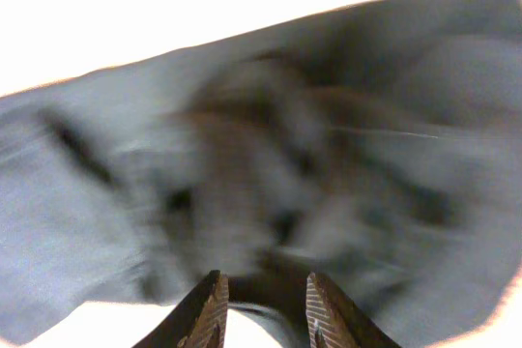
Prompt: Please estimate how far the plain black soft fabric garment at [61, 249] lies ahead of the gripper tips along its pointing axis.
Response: about 97 mm

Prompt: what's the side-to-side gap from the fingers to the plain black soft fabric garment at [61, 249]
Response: 139 mm to the left

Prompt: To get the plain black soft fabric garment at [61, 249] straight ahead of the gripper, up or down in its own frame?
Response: down

